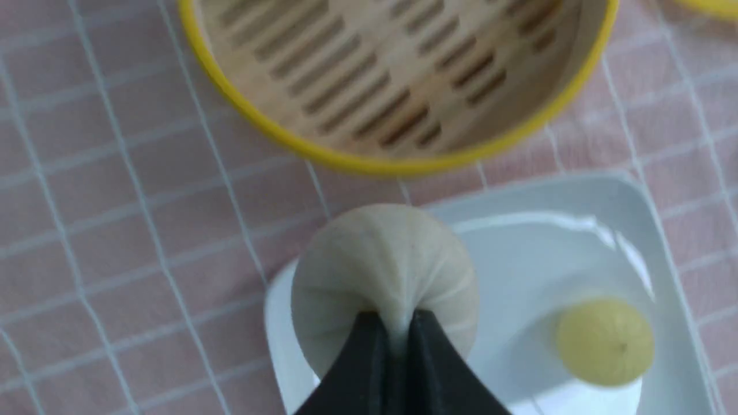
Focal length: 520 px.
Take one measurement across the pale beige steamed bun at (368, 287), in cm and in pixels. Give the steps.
Actual size ≈ 4.5 cm
Endpoints: (291, 298), (474, 273)
Size in pixels = √((474 − 291)² + (298 − 273)²) = 185 px
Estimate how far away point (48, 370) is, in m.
0.30
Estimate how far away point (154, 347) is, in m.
0.30
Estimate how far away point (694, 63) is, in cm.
33.5
